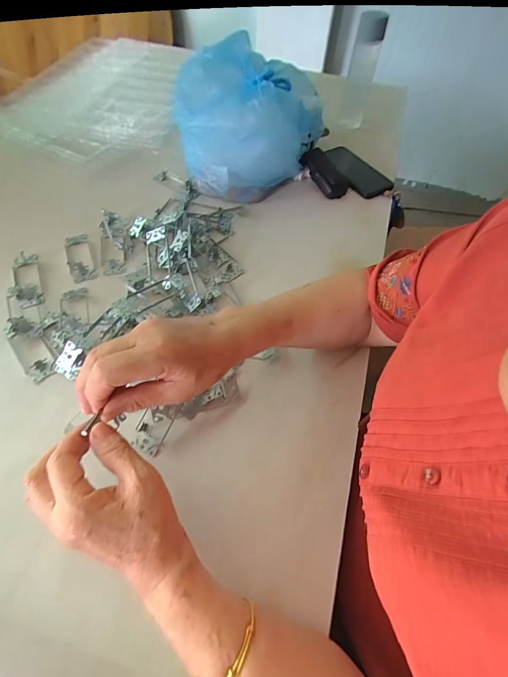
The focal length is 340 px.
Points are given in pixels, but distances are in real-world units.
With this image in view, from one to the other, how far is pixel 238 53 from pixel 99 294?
0.510 metres

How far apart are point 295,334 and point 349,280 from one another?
103mm

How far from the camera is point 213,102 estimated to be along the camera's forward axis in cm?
58.6

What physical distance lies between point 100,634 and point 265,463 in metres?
0.209

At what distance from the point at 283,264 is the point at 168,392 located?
0.386m

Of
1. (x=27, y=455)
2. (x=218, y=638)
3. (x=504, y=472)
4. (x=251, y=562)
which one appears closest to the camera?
(x=504, y=472)

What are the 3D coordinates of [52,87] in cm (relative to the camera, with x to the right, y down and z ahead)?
(-42.1, -52.6, 70.8)

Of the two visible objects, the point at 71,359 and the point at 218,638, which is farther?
the point at 71,359

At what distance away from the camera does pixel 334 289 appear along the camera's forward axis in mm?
401

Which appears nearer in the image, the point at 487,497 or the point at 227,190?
the point at 487,497

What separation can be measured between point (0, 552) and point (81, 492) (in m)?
0.159

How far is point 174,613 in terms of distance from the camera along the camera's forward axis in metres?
0.243

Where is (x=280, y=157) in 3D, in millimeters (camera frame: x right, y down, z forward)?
(48, -330, 617)

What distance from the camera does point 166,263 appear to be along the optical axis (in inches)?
20.47

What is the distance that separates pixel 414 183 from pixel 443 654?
1921 millimetres

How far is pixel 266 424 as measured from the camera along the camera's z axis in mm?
414

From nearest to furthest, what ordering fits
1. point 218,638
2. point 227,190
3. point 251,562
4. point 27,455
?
point 218,638 < point 251,562 < point 27,455 < point 227,190

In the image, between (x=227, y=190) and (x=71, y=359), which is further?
(x=227, y=190)

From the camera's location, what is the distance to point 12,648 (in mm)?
271

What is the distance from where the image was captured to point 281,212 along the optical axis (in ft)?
2.035

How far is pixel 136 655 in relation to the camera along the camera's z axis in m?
0.292

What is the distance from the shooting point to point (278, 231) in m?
0.595

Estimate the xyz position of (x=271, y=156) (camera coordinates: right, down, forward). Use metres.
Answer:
(0.031, -0.326, 0.607)
